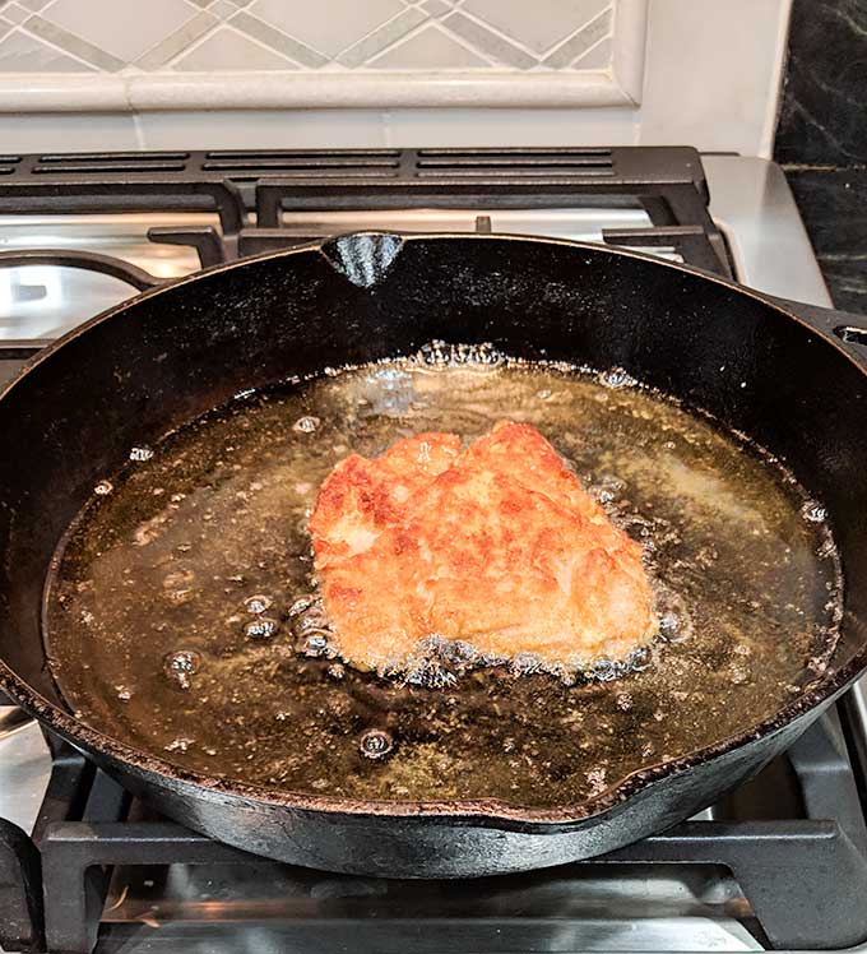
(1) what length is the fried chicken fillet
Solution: 11.5 centimetres.
